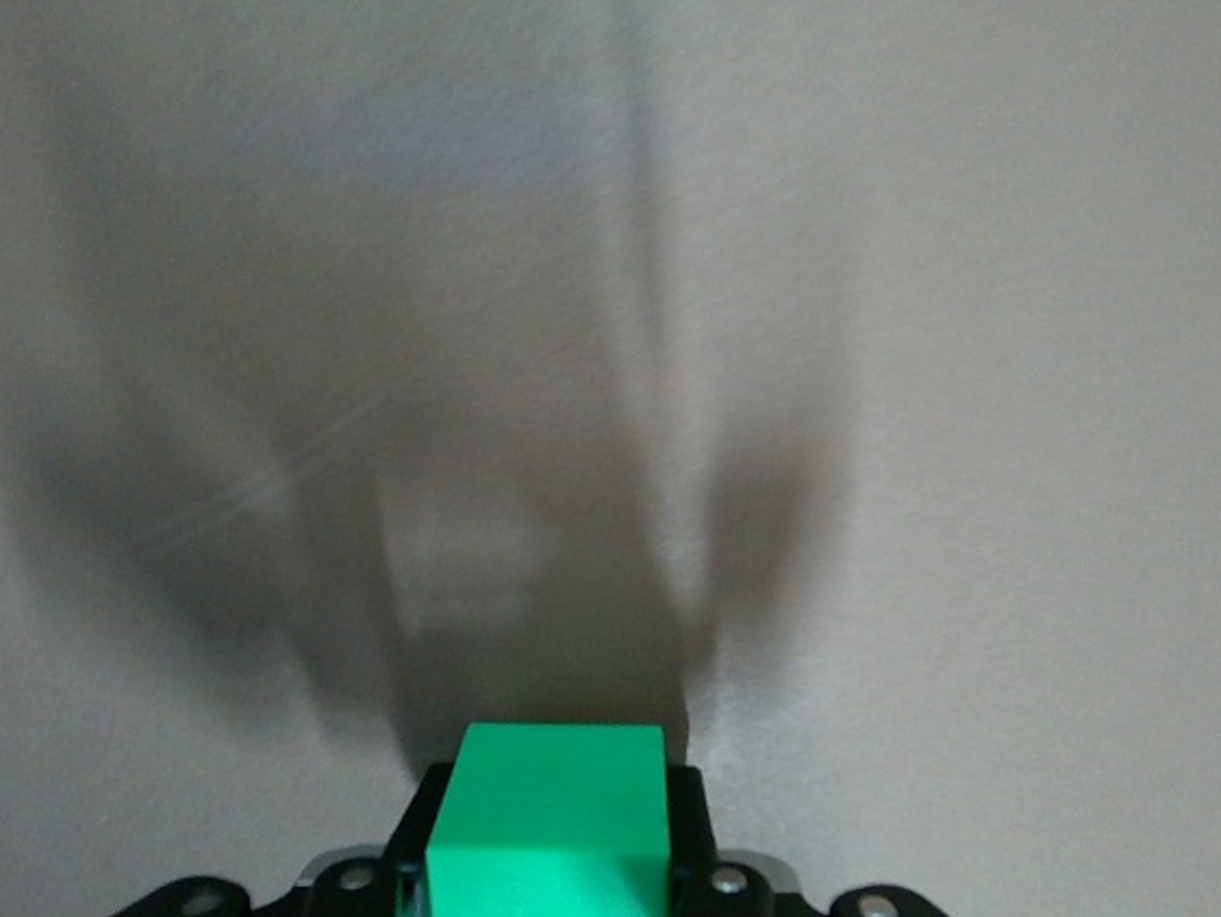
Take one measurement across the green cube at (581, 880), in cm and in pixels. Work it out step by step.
Physical size ~ 3.3 cm
Opposite edges: (429, 880), (668, 880)
Size in pixels = 668 - 429 = 239 px
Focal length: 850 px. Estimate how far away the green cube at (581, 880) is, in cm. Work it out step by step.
Distance = focal length * physical size / size in pixels = 850 * 3.3 / 239 = 11.7 cm
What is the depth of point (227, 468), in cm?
14.2
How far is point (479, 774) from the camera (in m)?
0.13
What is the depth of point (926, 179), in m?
0.13
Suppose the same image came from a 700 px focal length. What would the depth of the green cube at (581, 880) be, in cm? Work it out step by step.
Distance = focal length * physical size / size in pixels = 700 * 3.3 / 239 = 9.7 cm
